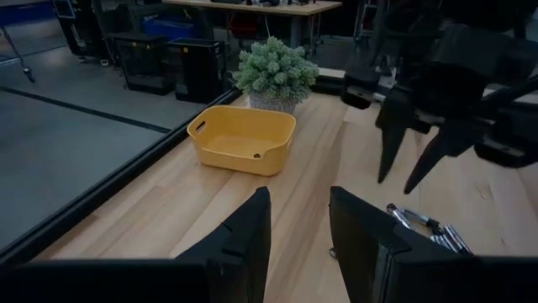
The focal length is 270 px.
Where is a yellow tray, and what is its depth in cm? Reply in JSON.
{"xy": [239, 135], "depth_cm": 48.0}
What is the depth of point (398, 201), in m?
0.360
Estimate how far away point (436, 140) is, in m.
0.247
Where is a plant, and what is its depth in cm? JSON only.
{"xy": [275, 75], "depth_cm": 46.6}
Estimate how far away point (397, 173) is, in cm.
40.8
